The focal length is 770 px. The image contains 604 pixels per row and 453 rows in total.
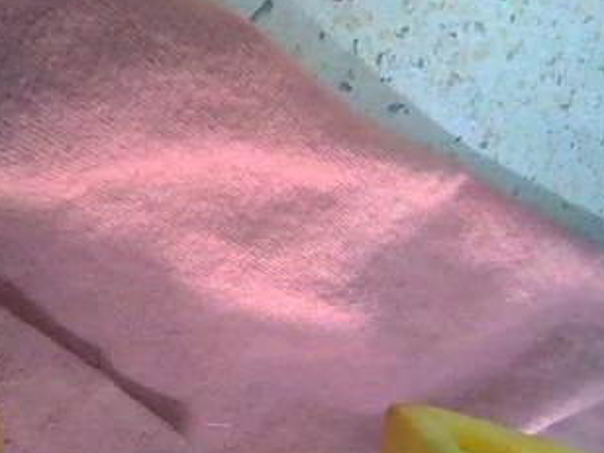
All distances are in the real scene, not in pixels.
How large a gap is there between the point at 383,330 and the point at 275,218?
49mm

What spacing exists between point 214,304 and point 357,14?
0.191 ft

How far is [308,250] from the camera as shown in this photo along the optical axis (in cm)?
15.0

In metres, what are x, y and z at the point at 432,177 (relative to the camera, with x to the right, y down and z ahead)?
(0.027, -0.011, 0.168)

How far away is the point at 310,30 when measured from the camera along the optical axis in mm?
131

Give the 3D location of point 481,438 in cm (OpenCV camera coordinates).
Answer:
(1.8, 2.2, 8.6)

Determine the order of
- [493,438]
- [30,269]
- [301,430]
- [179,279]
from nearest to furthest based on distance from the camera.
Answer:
[493,438] < [30,269] < [179,279] < [301,430]

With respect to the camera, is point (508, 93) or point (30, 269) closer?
point (30, 269)

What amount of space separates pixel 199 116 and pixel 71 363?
0.147ft

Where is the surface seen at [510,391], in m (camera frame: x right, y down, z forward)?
(0.056, 0.044, 0.224)

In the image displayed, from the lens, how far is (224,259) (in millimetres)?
136

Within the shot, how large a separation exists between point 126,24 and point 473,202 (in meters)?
0.10

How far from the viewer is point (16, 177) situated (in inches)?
4.02

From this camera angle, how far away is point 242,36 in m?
0.12

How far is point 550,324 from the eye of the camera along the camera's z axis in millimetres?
229

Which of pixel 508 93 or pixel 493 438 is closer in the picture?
pixel 493 438

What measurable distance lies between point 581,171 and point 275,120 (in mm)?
116

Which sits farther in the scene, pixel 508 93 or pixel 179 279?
pixel 508 93

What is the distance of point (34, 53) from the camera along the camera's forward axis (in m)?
0.10

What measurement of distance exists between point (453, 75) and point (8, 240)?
0.324 feet

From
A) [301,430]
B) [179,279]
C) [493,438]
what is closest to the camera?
[493,438]

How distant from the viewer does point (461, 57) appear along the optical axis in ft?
0.53

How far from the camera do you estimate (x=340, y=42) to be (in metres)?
0.14
